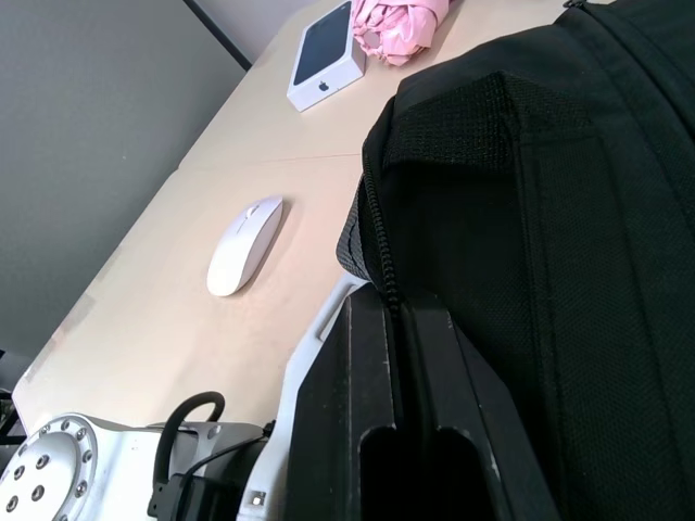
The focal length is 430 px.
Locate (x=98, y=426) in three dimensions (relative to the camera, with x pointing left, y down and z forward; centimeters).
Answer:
(11.9, 8.1, 20.1)

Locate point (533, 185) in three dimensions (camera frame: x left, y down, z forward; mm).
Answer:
(-43, -17, 97)

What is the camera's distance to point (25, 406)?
506mm

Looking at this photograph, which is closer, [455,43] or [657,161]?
[657,161]

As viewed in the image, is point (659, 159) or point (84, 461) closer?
point (659, 159)

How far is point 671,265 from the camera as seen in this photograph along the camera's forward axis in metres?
0.085

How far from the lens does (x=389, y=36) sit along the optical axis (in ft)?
1.369

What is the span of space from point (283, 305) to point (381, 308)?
0.263 m

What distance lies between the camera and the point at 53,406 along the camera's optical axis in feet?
1.525

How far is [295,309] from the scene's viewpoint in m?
0.324

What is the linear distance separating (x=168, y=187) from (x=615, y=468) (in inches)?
27.67

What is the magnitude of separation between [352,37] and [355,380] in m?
0.524

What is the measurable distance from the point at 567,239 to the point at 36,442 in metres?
0.247

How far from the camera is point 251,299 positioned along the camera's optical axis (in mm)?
364

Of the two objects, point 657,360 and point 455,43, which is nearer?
point 657,360

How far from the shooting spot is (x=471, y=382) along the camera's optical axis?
63 mm

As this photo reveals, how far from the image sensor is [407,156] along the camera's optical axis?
111mm

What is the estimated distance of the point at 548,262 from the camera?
0.288 feet

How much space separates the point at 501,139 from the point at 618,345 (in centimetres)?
5.4

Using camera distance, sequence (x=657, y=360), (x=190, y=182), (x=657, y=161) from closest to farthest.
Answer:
1. (x=657, y=360)
2. (x=657, y=161)
3. (x=190, y=182)

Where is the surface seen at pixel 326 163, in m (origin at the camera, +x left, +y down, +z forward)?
(0.020, -0.093, 0.420)

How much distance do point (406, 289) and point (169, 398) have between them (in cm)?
32.4

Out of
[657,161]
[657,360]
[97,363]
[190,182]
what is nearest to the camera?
[657,360]
